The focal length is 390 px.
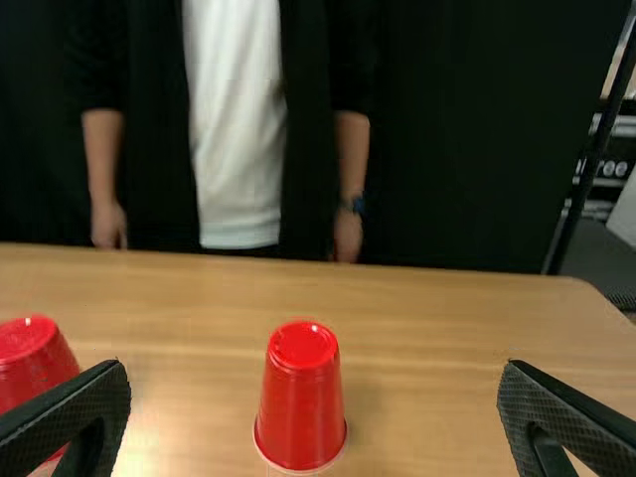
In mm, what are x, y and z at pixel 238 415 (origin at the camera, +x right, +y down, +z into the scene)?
(-77, 185, 403)

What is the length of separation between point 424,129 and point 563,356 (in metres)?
0.397

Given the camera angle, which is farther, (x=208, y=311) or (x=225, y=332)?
(x=208, y=311)

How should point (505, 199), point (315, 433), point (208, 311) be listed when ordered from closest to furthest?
point (315, 433) < point (208, 311) < point (505, 199)

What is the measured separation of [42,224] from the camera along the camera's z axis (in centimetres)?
79.6

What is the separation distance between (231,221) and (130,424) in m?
0.414

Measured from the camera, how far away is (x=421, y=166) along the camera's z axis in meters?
0.677

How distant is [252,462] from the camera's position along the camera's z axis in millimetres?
359

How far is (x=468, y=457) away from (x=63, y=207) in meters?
0.828

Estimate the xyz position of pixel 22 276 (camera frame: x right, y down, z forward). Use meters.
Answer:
(-0.469, 0.059, 0.618)

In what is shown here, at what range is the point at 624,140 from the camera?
1894 millimetres

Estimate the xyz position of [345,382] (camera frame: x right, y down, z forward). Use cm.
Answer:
(3.9, 16.5, 44.9)

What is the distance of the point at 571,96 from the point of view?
596 mm

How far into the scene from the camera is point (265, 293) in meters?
0.601

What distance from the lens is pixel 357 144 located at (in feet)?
2.222

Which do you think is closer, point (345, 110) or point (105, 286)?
point (105, 286)

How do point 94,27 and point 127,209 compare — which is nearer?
point 94,27

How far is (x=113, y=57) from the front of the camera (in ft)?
2.157

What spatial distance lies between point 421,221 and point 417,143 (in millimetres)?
143

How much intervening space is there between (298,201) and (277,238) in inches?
3.79

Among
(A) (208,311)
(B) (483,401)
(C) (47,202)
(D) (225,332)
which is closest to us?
(B) (483,401)

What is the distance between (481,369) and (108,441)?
0.477 meters

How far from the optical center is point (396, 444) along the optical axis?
0.380 metres
